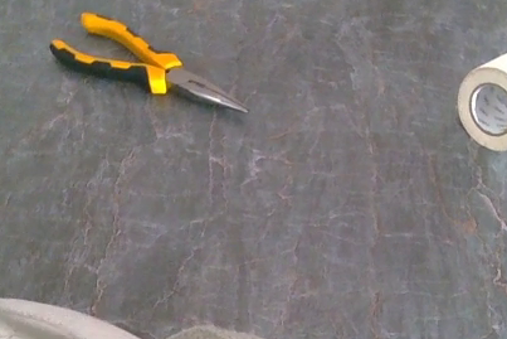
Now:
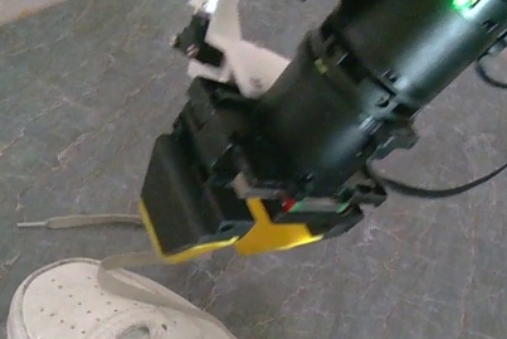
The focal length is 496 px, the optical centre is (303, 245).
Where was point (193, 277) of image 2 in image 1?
[71, 277]
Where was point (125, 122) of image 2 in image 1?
out of view
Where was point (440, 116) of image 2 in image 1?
[304, 12]
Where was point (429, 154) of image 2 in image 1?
[300, 58]
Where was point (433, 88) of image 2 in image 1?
moved
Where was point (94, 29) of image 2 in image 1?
out of view
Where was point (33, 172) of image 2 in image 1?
out of view
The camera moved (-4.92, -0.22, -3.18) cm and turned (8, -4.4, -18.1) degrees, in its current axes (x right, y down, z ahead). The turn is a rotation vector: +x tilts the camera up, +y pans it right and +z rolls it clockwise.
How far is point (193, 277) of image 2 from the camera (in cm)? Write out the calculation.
Same point in image 1: (71, 277)
Lens distortion: small
With the camera's turn undone = (71, 277) rotated by (-8, 4.4, 18.1) degrees = (104, 278)
Disparity in x = 104 - 193 = -89 px
Pixels from centre = 104 - 303 = -199 px
Depth = (focal length * move right - pixels from centre * move ahead) / disparity = (496 * (-4.92) - (-199) * (-3.18)) / (-89) = (-2440.32 - 632.82) / (-89) = -3073.14 / (-89) = 34.5 cm
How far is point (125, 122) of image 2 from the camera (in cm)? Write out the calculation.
Same point in image 1: out of view, so can't triangulate
Estimated depth ≈ 40.8 cm
